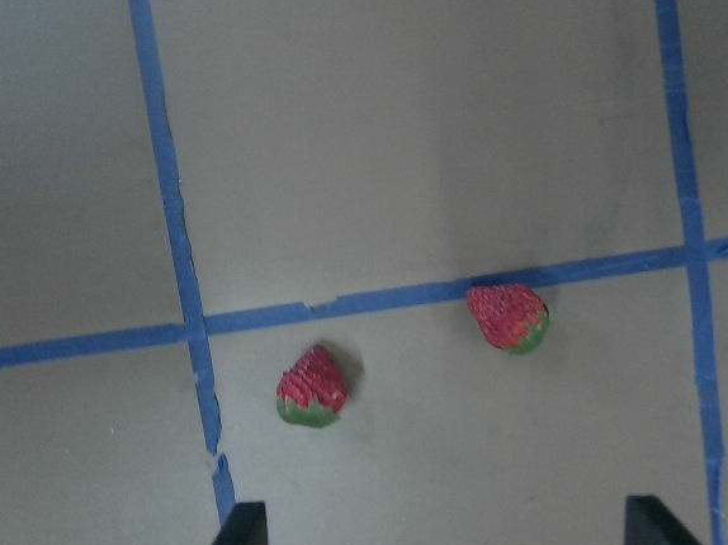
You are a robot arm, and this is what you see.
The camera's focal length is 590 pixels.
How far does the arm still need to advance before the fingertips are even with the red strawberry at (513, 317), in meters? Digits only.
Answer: 0.101
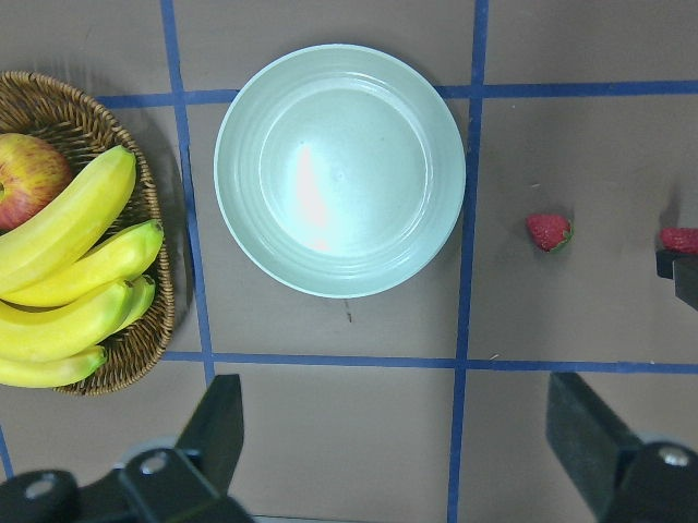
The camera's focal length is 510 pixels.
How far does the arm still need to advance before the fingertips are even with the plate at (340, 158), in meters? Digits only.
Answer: 0.273
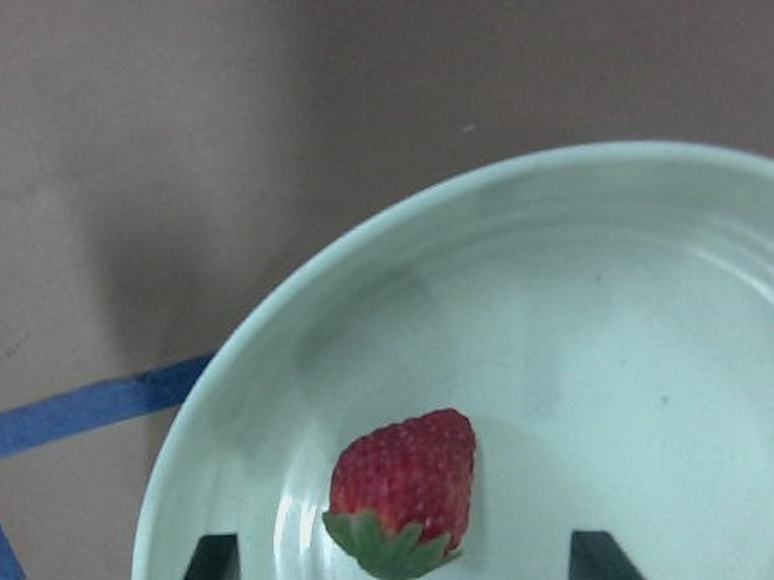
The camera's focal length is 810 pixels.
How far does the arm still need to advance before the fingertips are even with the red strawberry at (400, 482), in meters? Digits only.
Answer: 0.012
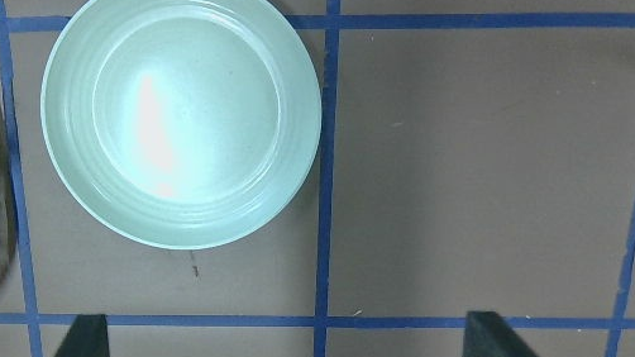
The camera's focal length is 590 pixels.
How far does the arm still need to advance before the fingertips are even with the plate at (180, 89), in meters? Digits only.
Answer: 0.286
